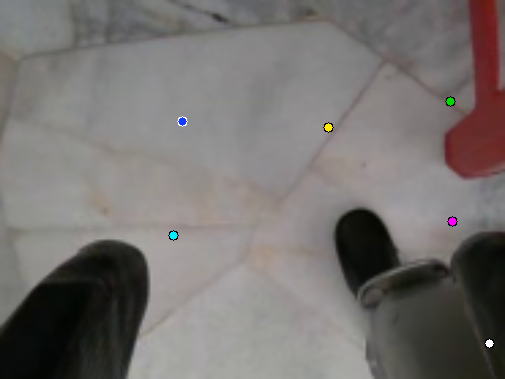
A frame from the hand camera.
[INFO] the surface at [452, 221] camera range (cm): 62.0
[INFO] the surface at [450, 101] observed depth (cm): 62.7
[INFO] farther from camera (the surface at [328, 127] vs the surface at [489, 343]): surface at [328, 127]
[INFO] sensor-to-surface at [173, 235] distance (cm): 66.6
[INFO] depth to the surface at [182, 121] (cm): 67.2
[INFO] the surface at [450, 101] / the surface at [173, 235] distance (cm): 39.5
